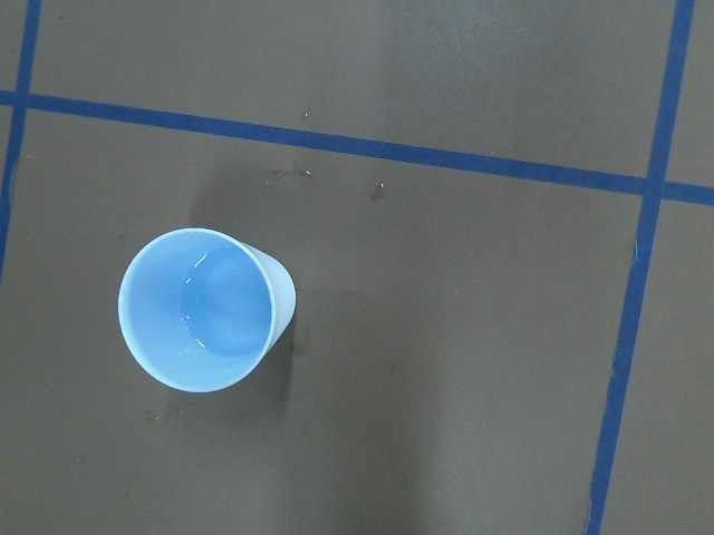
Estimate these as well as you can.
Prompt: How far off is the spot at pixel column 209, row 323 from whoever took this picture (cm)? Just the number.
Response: 30.7

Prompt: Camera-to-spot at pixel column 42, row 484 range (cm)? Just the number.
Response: 33.9

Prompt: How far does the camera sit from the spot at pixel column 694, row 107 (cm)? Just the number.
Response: 28.9

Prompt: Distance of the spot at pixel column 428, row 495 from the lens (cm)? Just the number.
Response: 30.9

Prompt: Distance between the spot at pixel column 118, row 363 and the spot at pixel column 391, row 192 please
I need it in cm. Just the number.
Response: 20.6

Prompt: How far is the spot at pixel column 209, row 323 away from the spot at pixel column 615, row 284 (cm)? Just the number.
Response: 23.8

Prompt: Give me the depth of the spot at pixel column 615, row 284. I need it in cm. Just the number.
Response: 29.5

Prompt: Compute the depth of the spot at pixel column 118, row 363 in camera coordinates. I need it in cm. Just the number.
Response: 33.2

